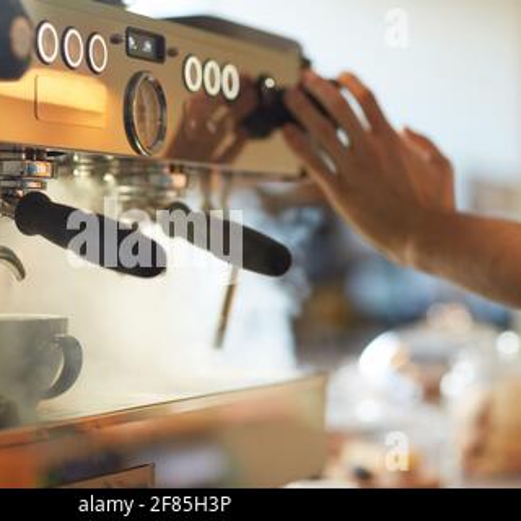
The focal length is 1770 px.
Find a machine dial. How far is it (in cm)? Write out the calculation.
Pixel: (145, 114)
Edges: (144, 72), (148, 155)
Apparent span = sqrt((148 - 144)^2 + (155 - 72)^2) = 83 px
Real span: about 6.8 cm
Depth = focal length * real span / apparent span = 1770 * 6.8 / 83 = 145.0 cm
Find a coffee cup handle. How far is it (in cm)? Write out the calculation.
Pixel: (69, 367)
Edges: (57, 396), (74, 339)
Apparent span = sqrt((74 - 57)^2 + (396 - 339)^2) = 59 px
Real span: about 4.6 cm
Depth = focal length * real span / apparent span = 1770 * 4.6 / 59 = 138.0 cm
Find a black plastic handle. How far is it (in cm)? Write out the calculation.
Pixel: (88, 240)
Edges: (17, 207), (165, 266)
Apparent span = sqrt((165 - 17)^2 + (266 - 207)^2) = 159 px
Real span: about 11.8 cm
Depth = focal length * real span / apparent span = 1770 * 11.8 / 159 = 131.4 cm
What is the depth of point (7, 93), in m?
1.270
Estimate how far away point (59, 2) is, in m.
1.325
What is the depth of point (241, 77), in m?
1.597
